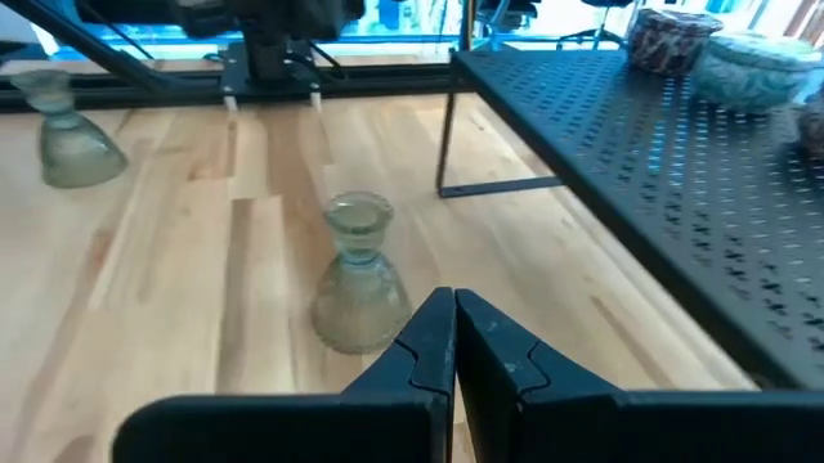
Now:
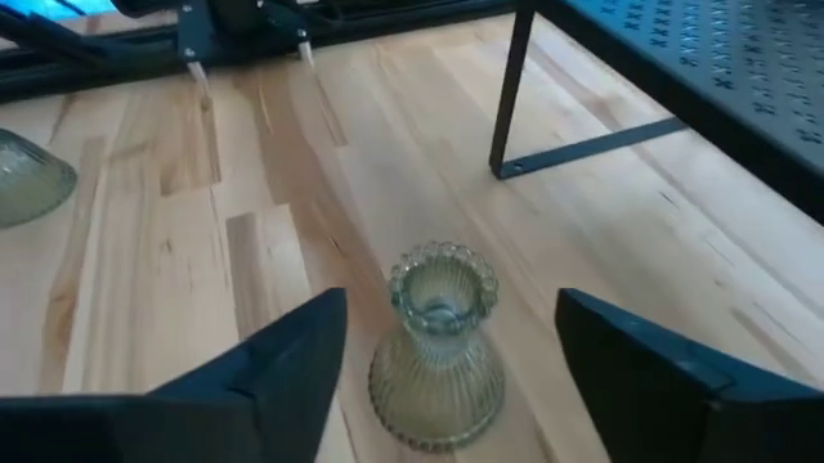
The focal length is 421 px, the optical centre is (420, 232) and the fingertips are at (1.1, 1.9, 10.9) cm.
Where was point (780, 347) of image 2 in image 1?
[618, 321]
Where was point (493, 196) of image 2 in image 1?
[434, 207]
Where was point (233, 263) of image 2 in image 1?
[232, 227]
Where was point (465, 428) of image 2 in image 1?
[371, 336]
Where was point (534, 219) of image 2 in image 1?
[461, 225]
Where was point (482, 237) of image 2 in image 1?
[418, 231]
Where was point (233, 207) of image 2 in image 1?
[239, 193]
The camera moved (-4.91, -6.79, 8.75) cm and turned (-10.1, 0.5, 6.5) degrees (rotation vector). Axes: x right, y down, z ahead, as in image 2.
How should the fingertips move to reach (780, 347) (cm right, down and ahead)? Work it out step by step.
Match in image 1: (618, 321)
Lens distortion: small
Without the rotation = (618, 321) rotated by (10.1, -0.5, -6.5) degrees = (615, 223)
Parallax in x = 615 - 780 = -165 px
Pixels from centre = 615 - 420 = 195 px
Depth = (focal length * move right - pixels from centre * move ahead) / parallax = (421 * (-4.91) - 195 * 8.75) / (-165) = (-2067.11 - 1706.25) / (-165) = -3773.36 / (-165) = 22.9 cm
Right of the camera ≈ 19.9 cm
Down from the camera ≈ 6.4 cm
From the fingertips = (right, down, depth) - fingertips = (19.9, 6.4, 22.9) - (1.1, 1.9, 10.9) = (18.8, 4.5, 12.0) cm
If I closed now, would that point be between the fingertips? no
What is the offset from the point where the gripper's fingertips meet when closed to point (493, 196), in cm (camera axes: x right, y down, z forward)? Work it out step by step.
Match in image 1: (434, 207)
Lens distortion: small
Without the rotation = (434, 207) rotated by (10.1, -0.5, -6.5) degrees = (423, 130)
Parallax in x = 423 - 493 = -70 px
Pixels from centre = 423 - 420 = 3 px
Depth = (focal length * move right - pixels from centre * move ahead) / parallax = (421 * (-4.91) - 3 * 8.75) / (-70) = (-2067.11 - 26.25) / (-70) = -2093.36 / (-70) = 29.9 cm
Right of the camera = (x - centre x) * depth / focal length = (493 - 420) * 29.9 / 421 = 5.2 cm
Down from the camera = (y - centre y) * depth / focal length = (196 - 232) * 29.9 / 421 = -2.6 cm
From the fingertips = (right, down, depth) - fingertips = (5.2, -2.6, 29.9) - (1.1, 1.9, 10.9) = (4.1, -4.5, 19.0) cm
If I closed now, would that point be between the fingertips? no
